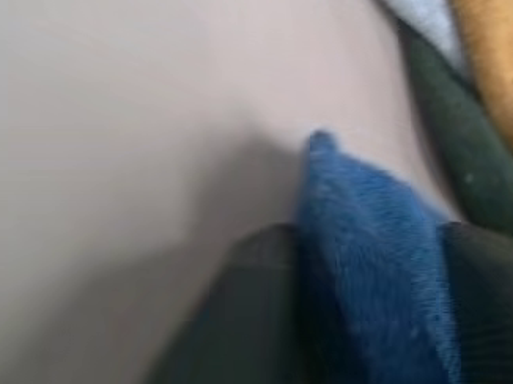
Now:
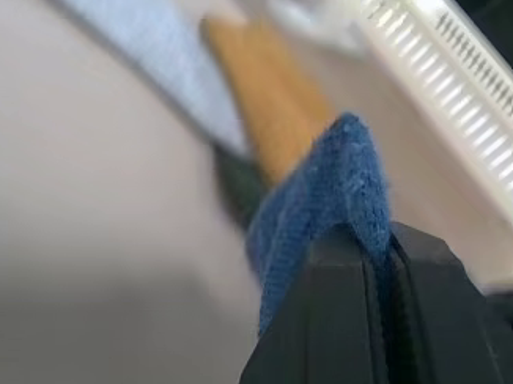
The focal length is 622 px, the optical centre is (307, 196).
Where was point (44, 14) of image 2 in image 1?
out of view
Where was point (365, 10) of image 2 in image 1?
out of view
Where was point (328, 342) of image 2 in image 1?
on the gripper
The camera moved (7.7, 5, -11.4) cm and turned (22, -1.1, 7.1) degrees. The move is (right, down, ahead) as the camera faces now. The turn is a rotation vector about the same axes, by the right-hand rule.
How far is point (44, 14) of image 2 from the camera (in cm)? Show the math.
Same point in image 1: out of view, so can't triangulate
Depth by eye ≈ 26.6 cm
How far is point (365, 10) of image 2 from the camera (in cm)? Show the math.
Same point in image 1: out of view, so can't triangulate
Depth by eye ≈ 44.6 cm
